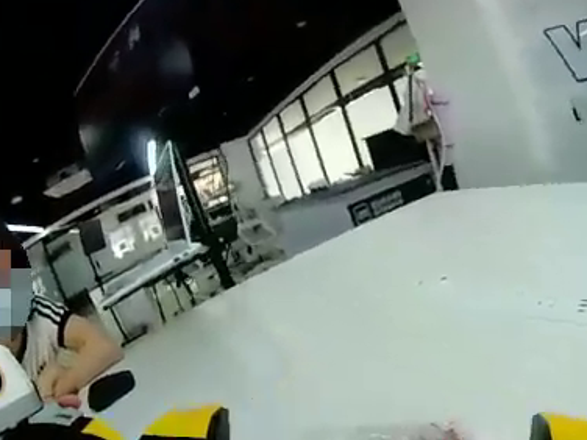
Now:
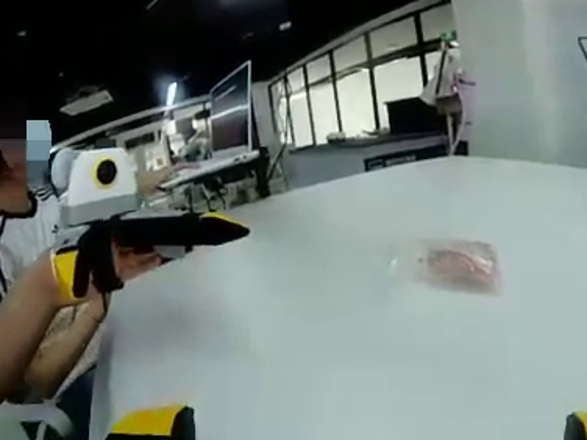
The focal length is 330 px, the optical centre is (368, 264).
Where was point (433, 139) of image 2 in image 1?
[416, 170]
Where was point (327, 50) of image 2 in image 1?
[296, 96]
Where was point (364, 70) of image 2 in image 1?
[337, 110]
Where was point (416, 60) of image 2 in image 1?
[385, 89]
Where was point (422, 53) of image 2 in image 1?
[390, 81]
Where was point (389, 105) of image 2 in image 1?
[368, 140]
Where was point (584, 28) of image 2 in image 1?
[548, 19]
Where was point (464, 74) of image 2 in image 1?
[435, 94]
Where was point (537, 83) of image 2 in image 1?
[513, 88]
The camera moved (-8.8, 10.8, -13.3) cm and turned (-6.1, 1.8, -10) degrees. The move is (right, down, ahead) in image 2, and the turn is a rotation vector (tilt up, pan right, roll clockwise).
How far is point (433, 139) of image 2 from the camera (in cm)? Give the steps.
Same point in image 1: (416, 170)
Lens distortion: too large to triangulate
Estimated depth ~ 265.9 cm
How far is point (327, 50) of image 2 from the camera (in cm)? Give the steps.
Same point in image 1: (296, 96)
Lens distortion: too large to triangulate
Estimated depth ~ 430.1 cm
